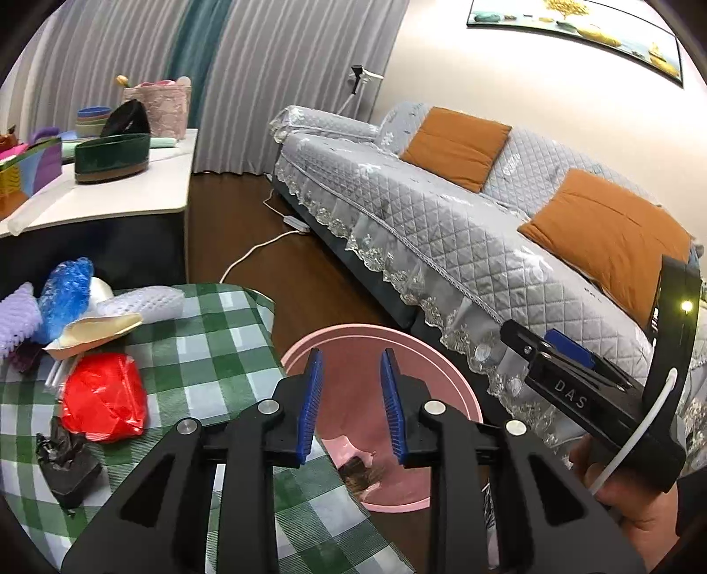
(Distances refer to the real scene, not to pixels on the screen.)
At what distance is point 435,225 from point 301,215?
80.5cm

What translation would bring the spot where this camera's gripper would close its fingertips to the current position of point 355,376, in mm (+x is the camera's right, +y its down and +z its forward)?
(3, 101, 272)

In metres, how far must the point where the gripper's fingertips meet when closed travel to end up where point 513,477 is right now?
0.093

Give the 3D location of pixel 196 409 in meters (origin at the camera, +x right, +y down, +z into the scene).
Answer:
(-0.124, 0.095, 0.173)

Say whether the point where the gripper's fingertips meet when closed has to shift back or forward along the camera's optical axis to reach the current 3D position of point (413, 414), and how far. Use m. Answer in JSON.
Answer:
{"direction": "back", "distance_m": 0.052}

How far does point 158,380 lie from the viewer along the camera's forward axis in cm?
17.7

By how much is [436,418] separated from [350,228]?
0.856 metres

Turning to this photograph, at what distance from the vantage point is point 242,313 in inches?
10.92

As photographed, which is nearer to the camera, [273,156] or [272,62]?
[272,62]

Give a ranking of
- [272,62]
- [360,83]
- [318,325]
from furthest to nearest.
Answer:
[360,83]
[272,62]
[318,325]

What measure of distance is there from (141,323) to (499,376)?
581mm

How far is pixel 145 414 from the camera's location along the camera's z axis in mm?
144

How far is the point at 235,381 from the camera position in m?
0.207

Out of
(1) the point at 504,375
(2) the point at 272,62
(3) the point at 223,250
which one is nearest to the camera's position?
(1) the point at 504,375

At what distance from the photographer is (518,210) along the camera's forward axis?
36.51 inches

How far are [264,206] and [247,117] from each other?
0.893m

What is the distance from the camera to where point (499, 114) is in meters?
1.071

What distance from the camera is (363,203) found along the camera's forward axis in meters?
0.822

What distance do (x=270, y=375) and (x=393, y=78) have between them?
7.791 feet

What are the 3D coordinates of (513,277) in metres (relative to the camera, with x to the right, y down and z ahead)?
(0.307, -0.019, 0.460)

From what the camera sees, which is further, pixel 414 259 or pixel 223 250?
pixel 223 250

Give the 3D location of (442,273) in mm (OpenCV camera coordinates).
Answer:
(204, -34, 602)

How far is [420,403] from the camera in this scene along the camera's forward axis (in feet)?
0.274

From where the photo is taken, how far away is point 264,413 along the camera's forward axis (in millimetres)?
74

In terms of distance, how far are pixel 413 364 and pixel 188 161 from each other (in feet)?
1.731

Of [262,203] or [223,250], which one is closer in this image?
[223,250]

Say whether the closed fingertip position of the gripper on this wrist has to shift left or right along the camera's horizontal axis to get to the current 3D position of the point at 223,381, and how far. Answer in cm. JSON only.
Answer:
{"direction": "left", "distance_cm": 11.0}
